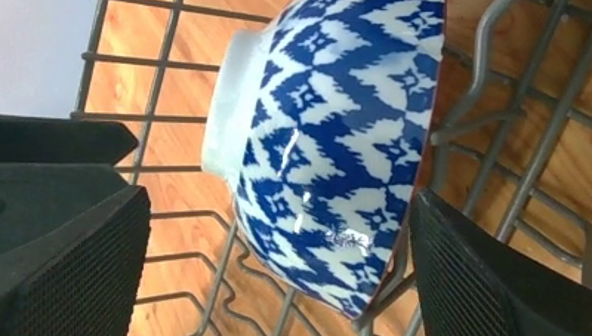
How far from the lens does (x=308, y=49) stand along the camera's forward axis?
6.53 inches

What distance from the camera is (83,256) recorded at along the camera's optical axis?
10.5 centimetres

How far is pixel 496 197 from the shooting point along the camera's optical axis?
22.5 centimetres

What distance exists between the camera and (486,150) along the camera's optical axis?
0.221m

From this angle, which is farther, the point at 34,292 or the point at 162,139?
the point at 162,139

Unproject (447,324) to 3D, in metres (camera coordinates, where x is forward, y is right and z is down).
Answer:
(0.108, 0.025, 0.026)

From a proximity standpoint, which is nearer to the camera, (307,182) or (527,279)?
(527,279)

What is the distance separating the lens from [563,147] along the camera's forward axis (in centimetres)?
20.5

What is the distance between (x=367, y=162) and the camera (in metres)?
0.157

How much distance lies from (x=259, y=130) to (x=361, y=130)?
31mm

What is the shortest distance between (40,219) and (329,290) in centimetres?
8.8

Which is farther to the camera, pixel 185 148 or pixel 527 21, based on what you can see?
pixel 185 148

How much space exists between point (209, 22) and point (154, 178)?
123mm

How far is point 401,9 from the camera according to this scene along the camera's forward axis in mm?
164

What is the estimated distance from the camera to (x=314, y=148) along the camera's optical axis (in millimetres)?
161

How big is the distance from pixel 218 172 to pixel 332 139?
0.174 ft

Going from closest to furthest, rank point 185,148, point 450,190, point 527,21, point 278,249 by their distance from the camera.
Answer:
1. point 278,249
2. point 527,21
3. point 450,190
4. point 185,148

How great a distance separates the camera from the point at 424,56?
0.156m

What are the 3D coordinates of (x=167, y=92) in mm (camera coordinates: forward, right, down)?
(429, -86, -51)

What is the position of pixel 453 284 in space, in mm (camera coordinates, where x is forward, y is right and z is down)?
(105, 26, 19)

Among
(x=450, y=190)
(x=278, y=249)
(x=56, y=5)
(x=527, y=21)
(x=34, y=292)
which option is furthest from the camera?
(x=56, y=5)

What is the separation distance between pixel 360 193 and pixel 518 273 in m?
0.067

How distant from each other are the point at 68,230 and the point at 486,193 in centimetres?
15.8
